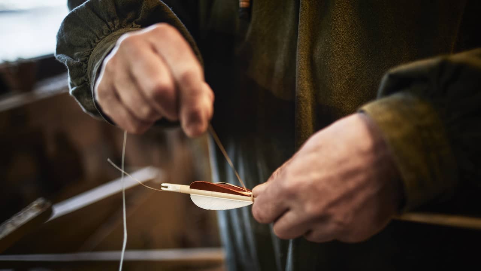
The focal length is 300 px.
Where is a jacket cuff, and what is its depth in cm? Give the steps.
Pixel: (415, 146)
Opposite edges: (392, 95), (437, 196)
Size in the image = √((437 - 392)² + (196 - 95)²) = 111 px
True size ≈ 9.5 cm
Depth = focal length · true size / size in the image = 300 · 9.5 / 111 = 25.7 cm
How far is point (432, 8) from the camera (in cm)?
34.6
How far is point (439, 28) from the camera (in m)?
0.346
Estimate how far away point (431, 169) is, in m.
0.252
